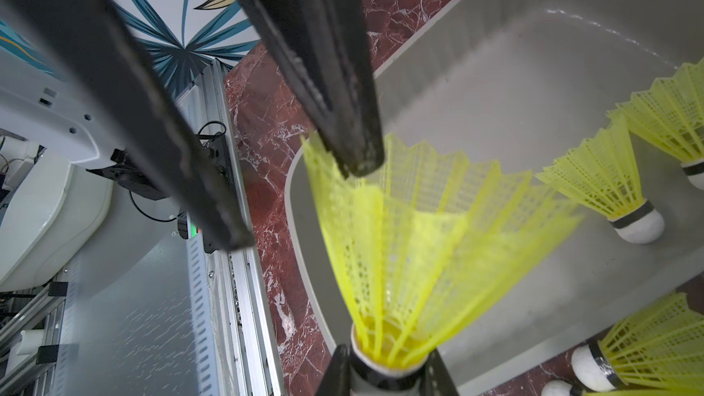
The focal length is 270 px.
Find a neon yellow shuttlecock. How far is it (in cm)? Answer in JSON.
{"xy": [661, 349], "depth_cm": 15.1}
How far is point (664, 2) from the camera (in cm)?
20.0
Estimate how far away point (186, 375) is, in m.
0.364
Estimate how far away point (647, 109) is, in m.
0.182
